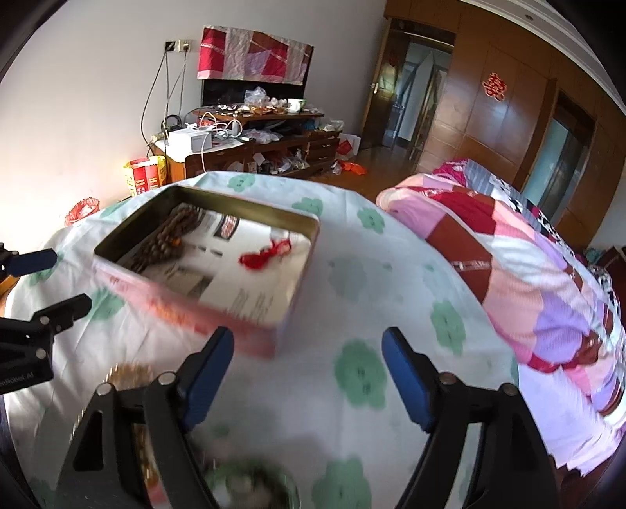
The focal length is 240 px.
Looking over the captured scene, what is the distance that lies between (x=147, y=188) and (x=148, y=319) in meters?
1.218

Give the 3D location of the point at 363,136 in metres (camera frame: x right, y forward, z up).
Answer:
(0.792, 2.856, 1.767)

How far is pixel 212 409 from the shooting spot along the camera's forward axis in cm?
14.0

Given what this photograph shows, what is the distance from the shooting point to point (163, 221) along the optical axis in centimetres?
26.7

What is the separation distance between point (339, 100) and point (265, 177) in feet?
7.961

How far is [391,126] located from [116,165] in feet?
13.073

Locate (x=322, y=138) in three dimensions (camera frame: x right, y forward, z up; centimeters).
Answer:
(13.1, 169.0, 101.1)

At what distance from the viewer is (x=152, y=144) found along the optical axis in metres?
1.073

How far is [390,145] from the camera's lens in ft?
12.318

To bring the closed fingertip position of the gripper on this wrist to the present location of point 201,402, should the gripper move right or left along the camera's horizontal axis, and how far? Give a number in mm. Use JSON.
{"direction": "left", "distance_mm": 38}

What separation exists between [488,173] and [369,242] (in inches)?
63.07

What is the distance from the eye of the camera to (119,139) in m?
0.899

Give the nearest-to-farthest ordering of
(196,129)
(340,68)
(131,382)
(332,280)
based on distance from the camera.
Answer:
1. (131,382)
2. (332,280)
3. (196,129)
4. (340,68)

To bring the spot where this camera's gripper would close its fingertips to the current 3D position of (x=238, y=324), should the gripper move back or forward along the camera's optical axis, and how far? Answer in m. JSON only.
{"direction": "forward", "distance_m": 0.023}

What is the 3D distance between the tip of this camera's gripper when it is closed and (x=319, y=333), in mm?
80

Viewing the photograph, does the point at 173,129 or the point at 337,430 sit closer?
the point at 337,430

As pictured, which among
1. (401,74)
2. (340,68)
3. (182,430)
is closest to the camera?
(182,430)

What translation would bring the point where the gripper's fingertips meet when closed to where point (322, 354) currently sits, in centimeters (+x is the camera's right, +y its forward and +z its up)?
(1.3, 6.1, -3.6)

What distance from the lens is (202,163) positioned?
40.44 inches

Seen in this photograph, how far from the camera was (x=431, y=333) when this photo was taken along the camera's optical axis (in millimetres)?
215

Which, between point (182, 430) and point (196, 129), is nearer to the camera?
point (182, 430)

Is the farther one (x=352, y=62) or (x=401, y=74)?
(x=401, y=74)

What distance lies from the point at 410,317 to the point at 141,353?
25.6cm

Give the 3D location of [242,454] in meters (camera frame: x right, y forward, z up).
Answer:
(-0.042, 0.120, -0.125)

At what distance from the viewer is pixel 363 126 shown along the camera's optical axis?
2.702m

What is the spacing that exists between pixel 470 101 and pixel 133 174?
318.1 cm

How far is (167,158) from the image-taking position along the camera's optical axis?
1.050m
